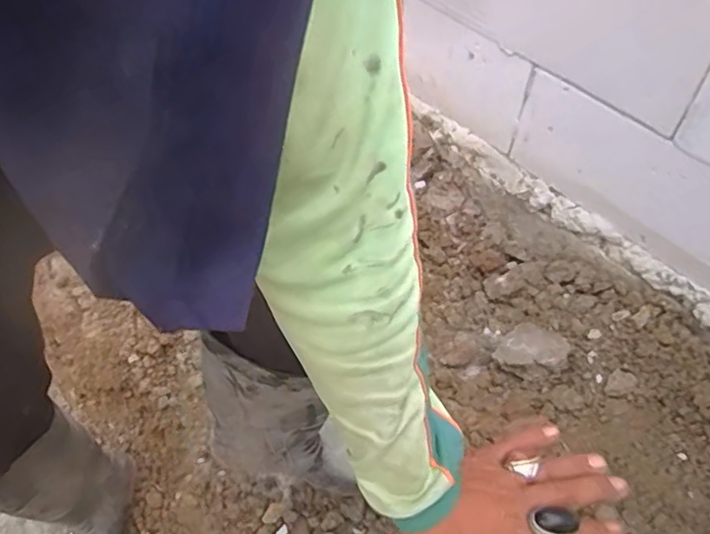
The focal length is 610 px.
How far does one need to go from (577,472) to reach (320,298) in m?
0.289

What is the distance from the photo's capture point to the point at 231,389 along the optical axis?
0.653 metres

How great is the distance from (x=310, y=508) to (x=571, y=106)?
774 millimetres

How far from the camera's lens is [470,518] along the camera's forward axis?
17.77 inches

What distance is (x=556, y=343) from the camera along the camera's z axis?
3.344ft

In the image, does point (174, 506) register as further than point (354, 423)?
Yes

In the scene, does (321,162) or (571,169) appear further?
(571,169)

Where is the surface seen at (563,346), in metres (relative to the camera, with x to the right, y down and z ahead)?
(0.345, 0.133, 1.018)

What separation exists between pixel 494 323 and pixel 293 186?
887 millimetres

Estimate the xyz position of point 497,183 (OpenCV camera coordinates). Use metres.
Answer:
(0.283, -0.163, 1.247)

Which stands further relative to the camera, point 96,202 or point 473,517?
point 473,517

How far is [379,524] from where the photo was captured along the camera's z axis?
2.839 feet

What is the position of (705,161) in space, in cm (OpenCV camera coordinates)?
(51.1, -15.2, 92.2)

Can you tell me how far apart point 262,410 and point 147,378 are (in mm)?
492

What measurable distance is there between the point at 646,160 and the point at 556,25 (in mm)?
255

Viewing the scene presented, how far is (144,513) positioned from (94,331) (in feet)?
1.105

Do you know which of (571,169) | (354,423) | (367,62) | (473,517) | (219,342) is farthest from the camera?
(571,169)

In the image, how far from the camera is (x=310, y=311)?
350mm

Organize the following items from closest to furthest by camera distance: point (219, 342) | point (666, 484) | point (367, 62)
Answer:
point (367, 62) < point (219, 342) < point (666, 484)

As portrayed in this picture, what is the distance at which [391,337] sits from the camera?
0.360 m

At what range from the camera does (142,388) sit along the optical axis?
1.081 meters

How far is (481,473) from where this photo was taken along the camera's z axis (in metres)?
0.478

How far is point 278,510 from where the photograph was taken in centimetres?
89.9
